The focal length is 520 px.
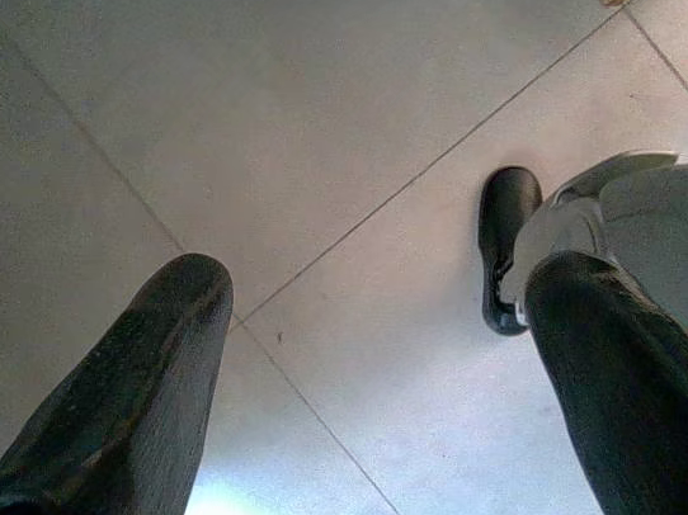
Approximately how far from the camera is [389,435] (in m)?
0.649

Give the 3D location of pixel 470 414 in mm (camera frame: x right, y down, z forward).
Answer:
(156, 193, 633)

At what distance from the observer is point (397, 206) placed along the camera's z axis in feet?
1.997

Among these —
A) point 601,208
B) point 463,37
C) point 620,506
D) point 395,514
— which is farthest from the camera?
point 395,514

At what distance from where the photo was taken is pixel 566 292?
9.0cm

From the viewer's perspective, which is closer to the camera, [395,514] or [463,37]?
[463,37]

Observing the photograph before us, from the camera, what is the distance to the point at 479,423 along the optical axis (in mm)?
633

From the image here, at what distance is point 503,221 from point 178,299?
0.533 metres

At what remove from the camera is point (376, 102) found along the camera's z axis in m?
0.596

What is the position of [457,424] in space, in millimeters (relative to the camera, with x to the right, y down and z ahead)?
(141, 207, 637)

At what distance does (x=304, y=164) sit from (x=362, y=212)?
90mm

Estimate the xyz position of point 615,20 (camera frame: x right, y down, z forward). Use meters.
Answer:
(0.290, -0.254, 0.549)

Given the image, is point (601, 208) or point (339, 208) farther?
point (339, 208)

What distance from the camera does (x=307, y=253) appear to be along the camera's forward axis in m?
0.631

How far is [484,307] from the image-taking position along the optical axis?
1.972ft

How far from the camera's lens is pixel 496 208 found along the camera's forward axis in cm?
57.9

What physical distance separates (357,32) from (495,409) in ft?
1.559

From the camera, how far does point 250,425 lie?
672 mm

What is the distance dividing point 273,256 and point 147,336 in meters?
0.570

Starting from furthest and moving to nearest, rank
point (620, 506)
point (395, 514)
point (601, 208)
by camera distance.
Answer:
point (395, 514)
point (601, 208)
point (620, 506)

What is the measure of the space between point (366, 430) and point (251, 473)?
167mm

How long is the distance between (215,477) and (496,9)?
0.673 metres
